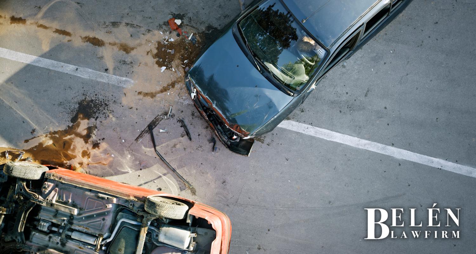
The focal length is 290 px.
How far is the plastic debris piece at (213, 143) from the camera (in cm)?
485.5
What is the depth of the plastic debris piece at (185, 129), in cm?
485.2
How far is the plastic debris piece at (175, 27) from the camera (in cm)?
487.5
